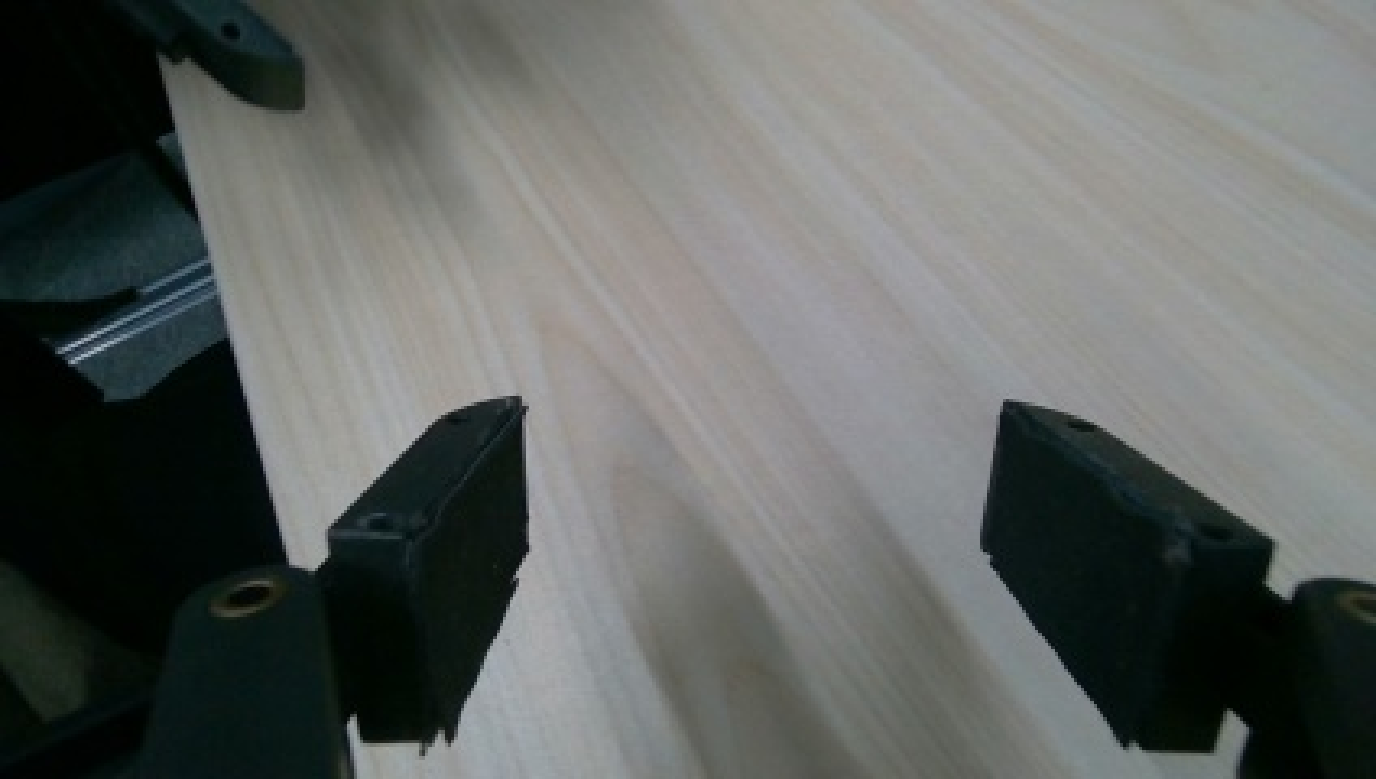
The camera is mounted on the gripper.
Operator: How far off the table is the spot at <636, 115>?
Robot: 0.0 cm
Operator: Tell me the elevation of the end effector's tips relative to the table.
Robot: 2.8 cm
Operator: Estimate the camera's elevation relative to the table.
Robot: 13.2 cm
